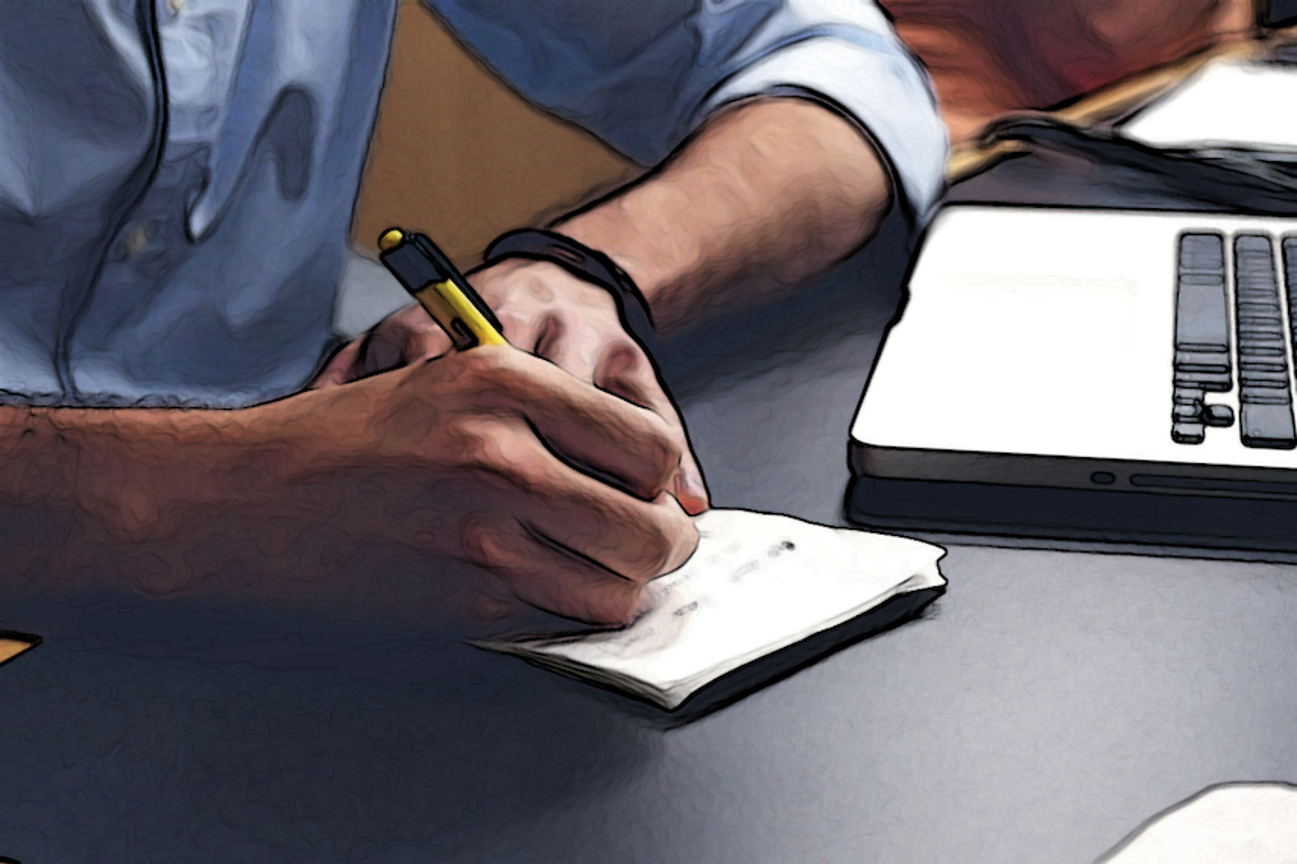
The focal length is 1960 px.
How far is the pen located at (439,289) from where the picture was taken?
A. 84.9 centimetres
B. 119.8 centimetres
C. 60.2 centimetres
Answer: C. 60.2 centimetres
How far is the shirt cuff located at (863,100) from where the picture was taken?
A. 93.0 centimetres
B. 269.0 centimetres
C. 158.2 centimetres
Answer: A. 93.0 centimetres
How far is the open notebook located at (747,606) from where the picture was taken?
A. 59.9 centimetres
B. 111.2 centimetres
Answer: A. 59.9 centimetres
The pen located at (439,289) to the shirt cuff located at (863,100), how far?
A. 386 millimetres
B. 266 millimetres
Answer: A. 386 millimetres
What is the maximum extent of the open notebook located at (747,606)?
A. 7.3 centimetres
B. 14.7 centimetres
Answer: B. 14.7 centimetres
